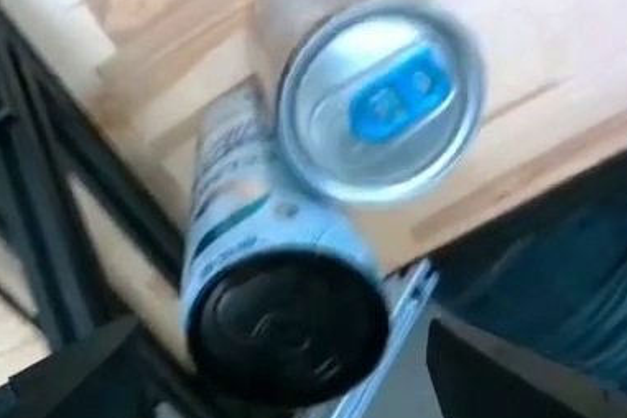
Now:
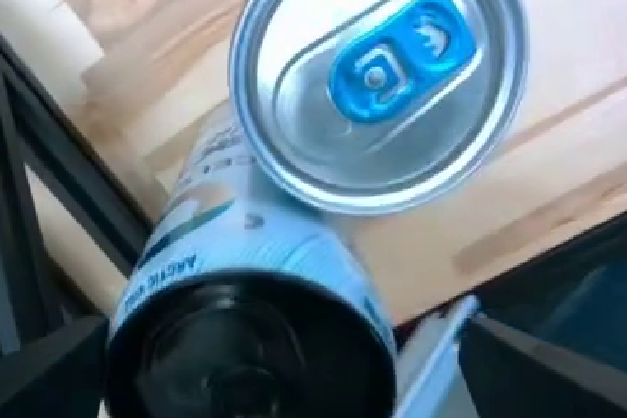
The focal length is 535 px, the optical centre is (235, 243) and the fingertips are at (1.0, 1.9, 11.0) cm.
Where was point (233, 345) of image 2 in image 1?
[281, 302]
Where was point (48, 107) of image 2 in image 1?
[68, 98]
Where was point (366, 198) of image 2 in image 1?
[371, 193]
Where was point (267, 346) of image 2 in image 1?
[304, 302]
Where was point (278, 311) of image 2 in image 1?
[312, 278]
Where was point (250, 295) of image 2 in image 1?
[293, 267]
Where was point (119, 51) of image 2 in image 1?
[131, 49]
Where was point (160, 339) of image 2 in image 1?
[224, 300]
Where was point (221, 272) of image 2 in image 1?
[273, 250]
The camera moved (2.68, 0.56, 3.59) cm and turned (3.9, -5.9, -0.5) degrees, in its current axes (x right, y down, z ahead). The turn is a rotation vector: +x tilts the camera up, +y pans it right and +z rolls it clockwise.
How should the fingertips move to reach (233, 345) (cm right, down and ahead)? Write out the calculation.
Same point in image 1: (281, 302)
Lens distortion: small
Corrected for the turn = (281, 302) rotated by (-3.9, 5.9, 0.5) degrees = (337, 341)
Disparity in x = 337 - 233 = 104 px
Pixels from centre = 337 - 235 = 102 px
Depth = (focal length * move right - pixels from centre * move ahead) / disparity = (535 * 2.68 - 102 * 3.59) / 104 = (1433.8 - 366.18) / 104 = 1067.62 / 104 = 10.3 cm
Right of the camera = (x - centre x) * depth / focal length = (233 - 235) * 10.3 / 535 = 0.0 cm
Down from the camera = (y - centre y) * depth / focal length = (345 - 243) * 10.3 / 535 = 2.0 cm
From the fingertips = (right, down, depth) - fingertips = (0.0, 2.0, 10.3) - (1.0, 1.9, 11.0) = (-1.0, 0.1, -0.7) cm
Between the fingers? yes
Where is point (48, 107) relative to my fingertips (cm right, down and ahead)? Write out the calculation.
Same point in image 1: (68, 98)
Lens distortion: small
Corrected for the turn = (68, 98) rotated by (-3.9, 5.9, 0.5) degrees = (130, 139)
Disparity in x = 130 - 48 = 82 px
Pixels from centre = 130 - 235 = -105 px
Depth = (focal length * move right - pixels from centre * move ahead) / disparity = (535 * 2.68 - (-105) * 3.59) / 82 = (1433.8 - (-376.95)) / 82 = 1810.75 / 82 = 22.1 cm
Right of the camera = (x - centre x) * depth / focal length = (48 - 235) * 22.1 / 535 = -7.7 cm
Down from the camera = (y - centre y) * depth / focal length = (107 - 243) * 22.1 / 535 = -5.6 cm
From the fingertips = (right, down, depth) - fingertips = (-7.7, -5.6, 22.1) - (1.0, 1.9, 11.0) = (-8.7, -7.5, 11.1) cm
Between the fingers? no
